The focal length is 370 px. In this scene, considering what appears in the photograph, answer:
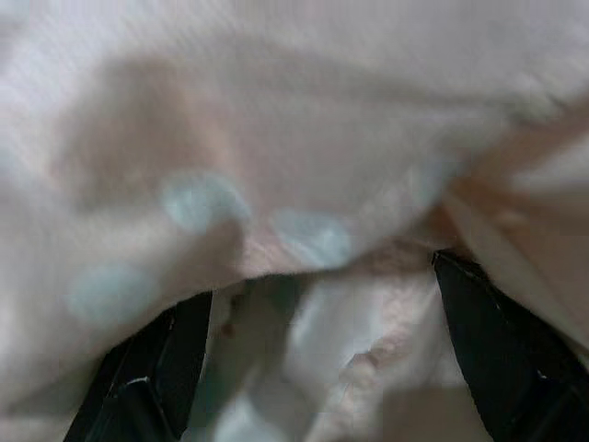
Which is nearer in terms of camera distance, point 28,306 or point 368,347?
point 28,306

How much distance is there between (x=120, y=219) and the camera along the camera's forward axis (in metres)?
0.061

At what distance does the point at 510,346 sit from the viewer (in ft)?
0.234

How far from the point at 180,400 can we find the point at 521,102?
0.279 ft

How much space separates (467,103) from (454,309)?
0.165 feet

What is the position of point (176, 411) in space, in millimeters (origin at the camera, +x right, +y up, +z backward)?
(-24, -39, -74)

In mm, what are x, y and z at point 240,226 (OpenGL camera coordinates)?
(-10, -2, -67)

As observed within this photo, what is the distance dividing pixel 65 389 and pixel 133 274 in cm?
2.9

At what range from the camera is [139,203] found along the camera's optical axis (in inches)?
2.44

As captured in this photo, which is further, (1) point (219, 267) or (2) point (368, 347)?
(2) point (368, 347)

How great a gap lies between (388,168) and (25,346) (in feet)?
0.231

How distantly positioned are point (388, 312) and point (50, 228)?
82 mm

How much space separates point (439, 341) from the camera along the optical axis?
0.100m

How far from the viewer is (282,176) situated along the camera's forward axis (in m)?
0.063

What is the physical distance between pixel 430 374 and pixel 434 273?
1.13 inches

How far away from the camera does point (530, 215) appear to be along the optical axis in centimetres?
7.4

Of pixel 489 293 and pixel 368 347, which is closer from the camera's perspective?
pixel 489 293

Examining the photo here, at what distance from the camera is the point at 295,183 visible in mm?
64

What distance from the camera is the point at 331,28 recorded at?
0.053m

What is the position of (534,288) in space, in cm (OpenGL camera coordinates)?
(4.5, -1.4, -7.0)

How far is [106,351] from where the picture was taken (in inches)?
2.55
